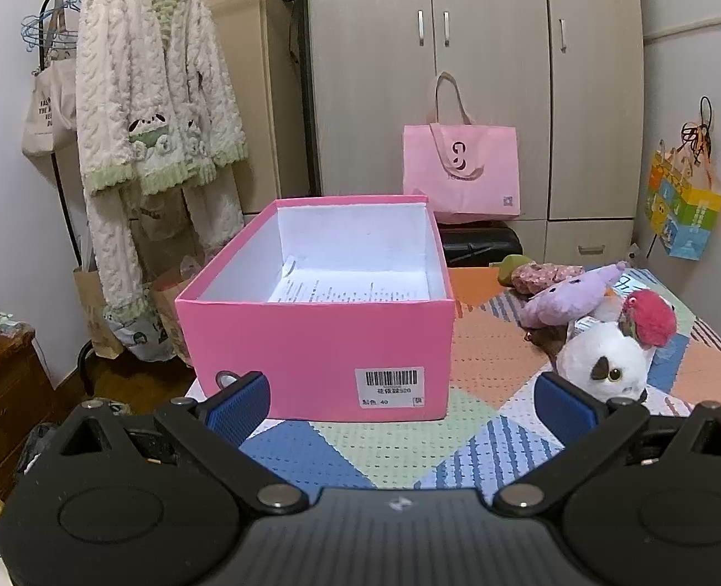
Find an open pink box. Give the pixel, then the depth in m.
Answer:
(315, 347), 0.290 m

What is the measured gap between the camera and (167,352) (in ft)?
4.19

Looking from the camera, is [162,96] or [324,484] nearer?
[324,484]

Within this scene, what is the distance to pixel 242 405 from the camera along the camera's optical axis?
0.407 feet

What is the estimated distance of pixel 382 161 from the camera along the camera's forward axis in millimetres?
1168

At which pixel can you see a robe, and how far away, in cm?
(154, 131), 88.1 cm

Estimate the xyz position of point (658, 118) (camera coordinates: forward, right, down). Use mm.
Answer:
(969, 934, -554)

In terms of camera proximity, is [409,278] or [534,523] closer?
[534,523]

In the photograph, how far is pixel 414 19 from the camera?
975 mm

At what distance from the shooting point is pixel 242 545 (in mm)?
46

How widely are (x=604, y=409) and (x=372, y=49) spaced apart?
1179mm

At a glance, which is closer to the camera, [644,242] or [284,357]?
[284,357]

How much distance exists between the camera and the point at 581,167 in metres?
1.13

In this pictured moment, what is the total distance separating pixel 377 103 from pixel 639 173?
2.942 feet

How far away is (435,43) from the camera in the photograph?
1.00 meters

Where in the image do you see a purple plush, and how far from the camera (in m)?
(568,297), 0.349 m

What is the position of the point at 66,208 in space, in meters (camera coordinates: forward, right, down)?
(1.221, -1.100, -0.294)

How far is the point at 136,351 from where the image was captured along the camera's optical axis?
126.0cm

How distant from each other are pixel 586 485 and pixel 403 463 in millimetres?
245

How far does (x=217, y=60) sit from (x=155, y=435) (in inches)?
49.07

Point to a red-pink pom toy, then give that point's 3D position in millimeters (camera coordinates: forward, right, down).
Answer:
(650, 317), at (290, 247, 23)

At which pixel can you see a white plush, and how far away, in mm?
(605, 361), 266 mm
